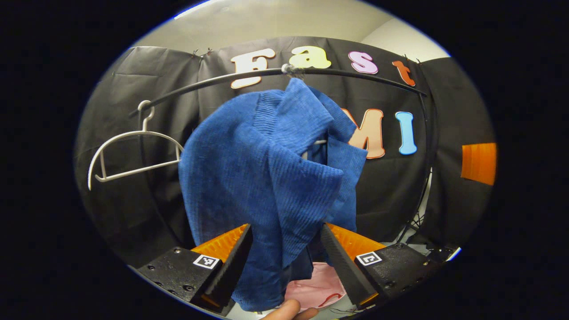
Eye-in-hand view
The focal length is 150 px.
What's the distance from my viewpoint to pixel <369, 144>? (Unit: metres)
0.596 m
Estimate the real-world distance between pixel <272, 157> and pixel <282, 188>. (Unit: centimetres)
3.3 cm
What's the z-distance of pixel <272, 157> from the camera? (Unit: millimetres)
121 mm
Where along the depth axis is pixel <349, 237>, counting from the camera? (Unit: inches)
3.8 in
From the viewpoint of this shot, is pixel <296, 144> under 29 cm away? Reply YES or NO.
YES
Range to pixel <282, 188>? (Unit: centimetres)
12.4 cm
